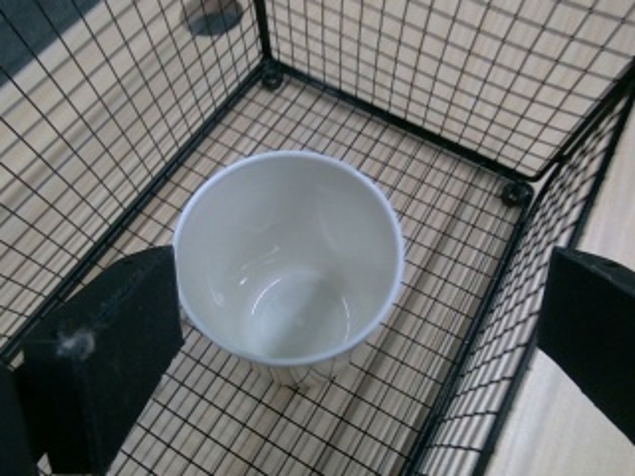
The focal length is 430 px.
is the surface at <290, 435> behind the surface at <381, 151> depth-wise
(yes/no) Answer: No
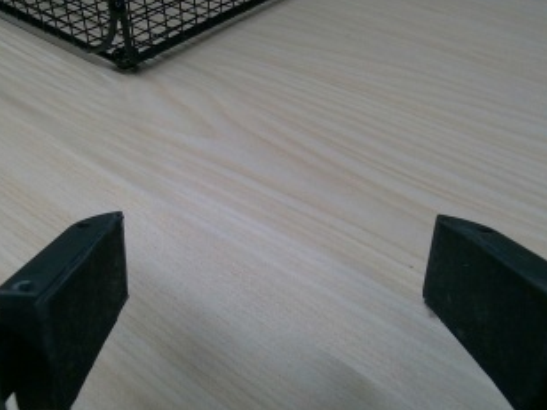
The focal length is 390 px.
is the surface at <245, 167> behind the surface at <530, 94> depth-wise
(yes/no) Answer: No
